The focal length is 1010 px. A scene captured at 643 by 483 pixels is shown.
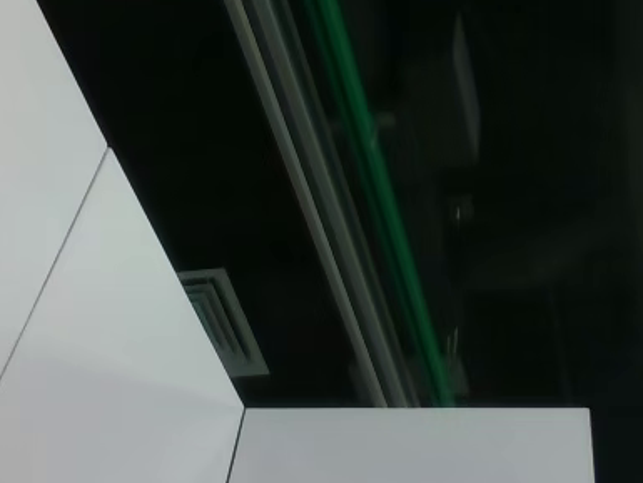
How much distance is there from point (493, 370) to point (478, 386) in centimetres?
10.2

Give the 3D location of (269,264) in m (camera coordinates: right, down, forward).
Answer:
(-0.171, 0.078, 3.355)

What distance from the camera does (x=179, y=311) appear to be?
3.327ft

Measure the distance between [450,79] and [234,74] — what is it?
611 millimetres

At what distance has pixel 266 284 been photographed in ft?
11.216

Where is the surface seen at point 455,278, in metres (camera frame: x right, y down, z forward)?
(0.451, 0.124, 3.439)

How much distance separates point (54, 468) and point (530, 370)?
315.9 centimetres

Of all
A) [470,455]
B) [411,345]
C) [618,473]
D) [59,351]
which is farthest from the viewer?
[618,473]

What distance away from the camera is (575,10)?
2.729 metres

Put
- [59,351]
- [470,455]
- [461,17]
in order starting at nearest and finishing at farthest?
[59,351] → [470,455] → [461,17]

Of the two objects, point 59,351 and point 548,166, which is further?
point 548,166

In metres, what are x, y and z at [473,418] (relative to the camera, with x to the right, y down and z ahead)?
(0.164, 0.191, 1.100)

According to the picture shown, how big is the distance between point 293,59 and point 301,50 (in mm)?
49

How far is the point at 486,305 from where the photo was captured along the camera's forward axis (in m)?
3.513

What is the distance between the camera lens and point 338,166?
2980 mm

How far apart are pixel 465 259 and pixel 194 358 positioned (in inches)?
95.23

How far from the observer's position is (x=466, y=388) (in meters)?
3.814

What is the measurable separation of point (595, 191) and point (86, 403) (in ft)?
8.466

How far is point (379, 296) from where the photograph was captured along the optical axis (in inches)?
129.29

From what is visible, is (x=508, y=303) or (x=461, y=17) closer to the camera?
(x=461, y=17)

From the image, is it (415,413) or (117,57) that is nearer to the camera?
(415,413)

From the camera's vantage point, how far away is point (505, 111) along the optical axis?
2.969m

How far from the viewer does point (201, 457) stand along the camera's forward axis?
1005 mm
